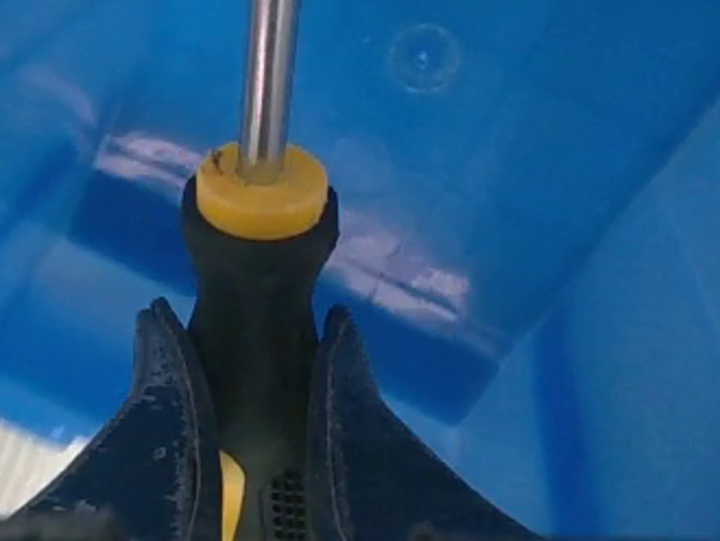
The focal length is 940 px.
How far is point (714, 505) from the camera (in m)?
0.156
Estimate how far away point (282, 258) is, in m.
0.121
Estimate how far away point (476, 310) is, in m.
0.252
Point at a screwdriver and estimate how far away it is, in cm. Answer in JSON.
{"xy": [256, 195], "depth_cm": 12.1}
